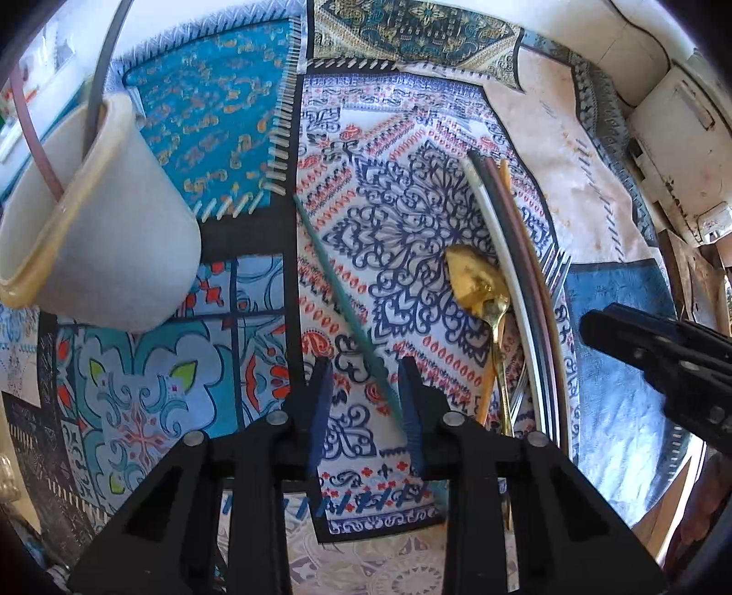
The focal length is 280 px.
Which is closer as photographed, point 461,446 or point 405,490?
point 461,446

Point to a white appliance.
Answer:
[677,119]

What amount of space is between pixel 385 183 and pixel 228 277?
104 mm

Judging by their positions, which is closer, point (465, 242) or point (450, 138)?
point (465, 242)

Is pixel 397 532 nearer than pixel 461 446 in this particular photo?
No

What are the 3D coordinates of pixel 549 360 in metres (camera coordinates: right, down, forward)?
(0.103, 0.037, 0.132)

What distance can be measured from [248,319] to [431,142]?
0.165 meters

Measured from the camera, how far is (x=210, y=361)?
0.397ft

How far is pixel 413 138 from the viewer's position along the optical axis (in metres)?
0.172

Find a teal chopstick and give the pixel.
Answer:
(339,293)

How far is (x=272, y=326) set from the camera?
0.427 ft

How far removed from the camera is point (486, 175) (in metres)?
0.149

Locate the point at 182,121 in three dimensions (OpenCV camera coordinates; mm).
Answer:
(-151, -142, 160)

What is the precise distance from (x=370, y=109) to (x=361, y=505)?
253 mm

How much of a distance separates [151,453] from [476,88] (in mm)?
381

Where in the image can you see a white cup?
(105,229)

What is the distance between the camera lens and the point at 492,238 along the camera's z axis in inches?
5.69

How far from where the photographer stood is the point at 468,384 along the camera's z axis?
13.3 cm

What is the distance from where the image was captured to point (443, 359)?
135mm

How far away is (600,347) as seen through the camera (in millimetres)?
100
